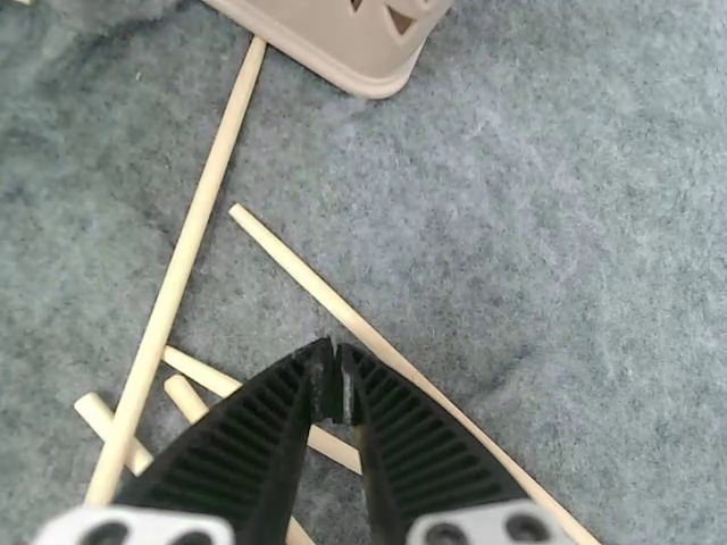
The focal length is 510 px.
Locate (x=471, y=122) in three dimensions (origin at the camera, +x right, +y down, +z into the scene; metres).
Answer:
(0.037, -0.058, 0.197)

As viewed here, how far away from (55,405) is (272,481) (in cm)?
7.5

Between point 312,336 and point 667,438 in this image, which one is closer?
point 312,336

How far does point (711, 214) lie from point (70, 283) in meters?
0.26

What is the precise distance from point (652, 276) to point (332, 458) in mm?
154

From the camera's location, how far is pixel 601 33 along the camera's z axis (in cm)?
23.2

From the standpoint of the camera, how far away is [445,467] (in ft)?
0.29

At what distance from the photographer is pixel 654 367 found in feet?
0.68

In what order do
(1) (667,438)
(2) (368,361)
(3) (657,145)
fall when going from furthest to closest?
(3) (657,145) > (1) (667,438) > (2) (368,361)

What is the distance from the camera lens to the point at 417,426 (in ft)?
0.33

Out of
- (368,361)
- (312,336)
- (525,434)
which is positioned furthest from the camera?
(525,434)

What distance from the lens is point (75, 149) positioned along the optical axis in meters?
0.14

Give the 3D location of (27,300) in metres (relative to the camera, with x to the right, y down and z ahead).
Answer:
(-0.088, 0.007, 0.130)

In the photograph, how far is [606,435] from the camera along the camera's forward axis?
0.19 metres

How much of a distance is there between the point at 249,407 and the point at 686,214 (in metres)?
0.21

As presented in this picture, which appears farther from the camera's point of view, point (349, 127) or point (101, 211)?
point (349, 127)

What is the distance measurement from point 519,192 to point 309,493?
0.431ft

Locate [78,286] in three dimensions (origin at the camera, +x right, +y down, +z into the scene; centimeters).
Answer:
(-7.8, 0.4, 13.5)

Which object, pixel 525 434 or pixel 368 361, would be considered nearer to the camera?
pixel 368 361

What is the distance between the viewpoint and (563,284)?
0.20 metres

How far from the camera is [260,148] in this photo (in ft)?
0.53

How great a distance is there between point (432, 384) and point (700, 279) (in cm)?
14.1

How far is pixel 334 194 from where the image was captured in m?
0.17
